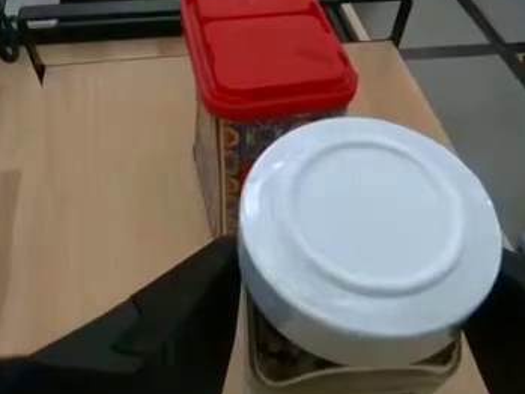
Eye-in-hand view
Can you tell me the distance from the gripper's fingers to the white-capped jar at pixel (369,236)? 29 millimetres
